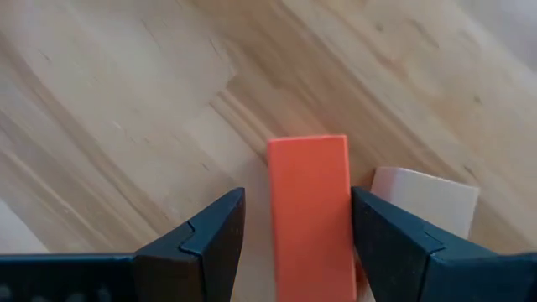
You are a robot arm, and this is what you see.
With x counting up from the image's left edge, would assigning the plain wood block seen at (428, 205)'s x to the red block seen at (310, 213) by mistake give an x that is too large or too small? too large
Counting pixel columns from the left edge, does the plain wood block seen at (428, 205) sit in a lower-numbered column than the red block seen at (310, 213)? no
